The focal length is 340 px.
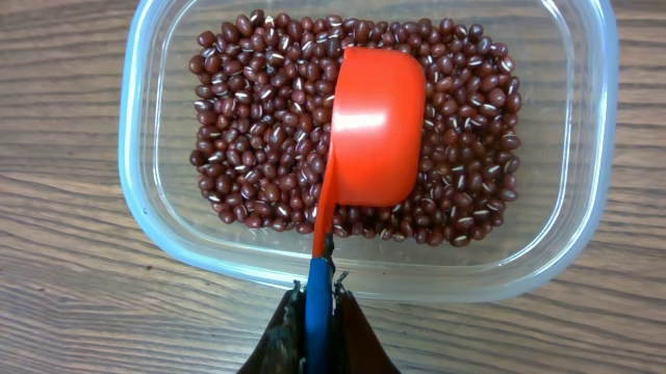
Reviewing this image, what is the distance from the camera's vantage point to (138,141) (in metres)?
0.12

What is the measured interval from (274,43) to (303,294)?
0.10m

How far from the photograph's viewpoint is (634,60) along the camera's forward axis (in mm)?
161

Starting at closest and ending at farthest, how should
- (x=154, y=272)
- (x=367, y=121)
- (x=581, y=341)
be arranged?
(x=367, y=121) < (x=581, y=341) < (x=154, y=272)

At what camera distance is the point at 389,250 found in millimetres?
177

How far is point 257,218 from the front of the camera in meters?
0.14

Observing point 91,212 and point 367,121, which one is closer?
point 367,121

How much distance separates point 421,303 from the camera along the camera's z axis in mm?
175

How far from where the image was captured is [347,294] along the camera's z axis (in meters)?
0.09

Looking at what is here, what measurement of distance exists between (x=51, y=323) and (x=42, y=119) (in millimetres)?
128

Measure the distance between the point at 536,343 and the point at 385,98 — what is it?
0.15 meters

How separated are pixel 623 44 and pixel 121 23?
10.77 inches

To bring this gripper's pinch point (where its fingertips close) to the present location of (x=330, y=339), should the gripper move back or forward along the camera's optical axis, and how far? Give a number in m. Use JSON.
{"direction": "back", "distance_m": 0.022}

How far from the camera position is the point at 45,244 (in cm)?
21.0

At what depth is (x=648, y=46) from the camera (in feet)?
0.53

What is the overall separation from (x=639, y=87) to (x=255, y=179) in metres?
0.19

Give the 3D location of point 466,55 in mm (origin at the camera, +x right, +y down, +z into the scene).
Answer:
(56, -53, 137)

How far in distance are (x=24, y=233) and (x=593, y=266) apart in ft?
1.07

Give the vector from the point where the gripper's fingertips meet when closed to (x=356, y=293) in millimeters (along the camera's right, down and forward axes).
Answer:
(14, 20, 77)

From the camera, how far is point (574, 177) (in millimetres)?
164

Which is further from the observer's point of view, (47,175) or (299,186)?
(47,175)

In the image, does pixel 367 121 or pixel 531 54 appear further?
pixel 531 54

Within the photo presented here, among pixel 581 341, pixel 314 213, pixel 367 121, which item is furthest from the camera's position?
pixel 581 341

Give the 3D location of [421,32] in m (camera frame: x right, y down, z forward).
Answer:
(0.038, -0.063, 0.138)

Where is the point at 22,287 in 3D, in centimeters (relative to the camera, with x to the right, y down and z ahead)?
(-19.5, 6.5, 21.3)

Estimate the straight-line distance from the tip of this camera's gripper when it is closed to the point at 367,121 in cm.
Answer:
5.8

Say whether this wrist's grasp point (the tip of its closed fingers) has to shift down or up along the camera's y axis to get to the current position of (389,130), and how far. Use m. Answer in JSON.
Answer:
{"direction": "up", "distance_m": 0.052}
